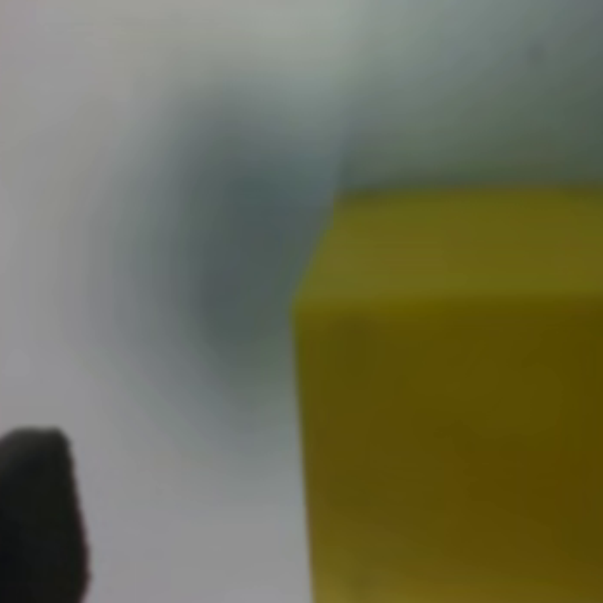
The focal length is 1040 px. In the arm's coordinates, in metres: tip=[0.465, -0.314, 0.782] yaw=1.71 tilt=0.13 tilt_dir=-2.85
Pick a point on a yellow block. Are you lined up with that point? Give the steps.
Yellow block: pixel (476, 327)
Where the gripper would land: (480, 475)
Error right in the picture ≈ 0.000 m
Error up in the picture ≈ 0.019 m
Picture right, in the arm's axes = (cos(yaw), sin(yaw)) = (cos(1.71), sin(1.71)) = (-0.139, 0.990)
Picture up, in the arm's axes = (-sin(yaw), cos(yaw)) = (-0.990, -0.139)
Move = error right × picture right + error up × picture up = 0.000 × (-0.139, 0.990) + 0.019 × (-0.990, -0.139) = (-0.019, -0.003) m
Goal = tip + move = (0.465, -0.314) + (-0.019, -0.003) = (0.446, -0.317) m
Distance to move = √((-0.019)² + (-0.003)²) = 0.019 m
Lined up (within 0.02 m)? 0.019 < 0.02, so yes
